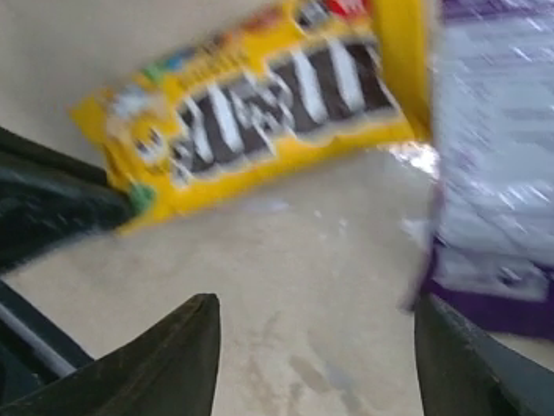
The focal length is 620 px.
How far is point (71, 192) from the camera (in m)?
0.196
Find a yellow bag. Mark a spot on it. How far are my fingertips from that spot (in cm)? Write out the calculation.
Where the fingertips would meet: at (314, 307), depth: about 14.9 cm
Yellow bag: at (316, 80), depth: about 17.9 cm
Forward = object depth - fingertip depth = 17.9 - 14.9 = 3.0 cm
Right of the fingertips: about 0.0 cm
Down from the fingertips: about -6.2 cm
Total distance = sqrt(forward^2 + right^2 + down^2) = sqrt(3.0^2 + 0.0^2 + (-6.2)^2) = 6.9 cm
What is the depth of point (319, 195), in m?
0.213
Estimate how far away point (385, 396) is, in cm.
21.7
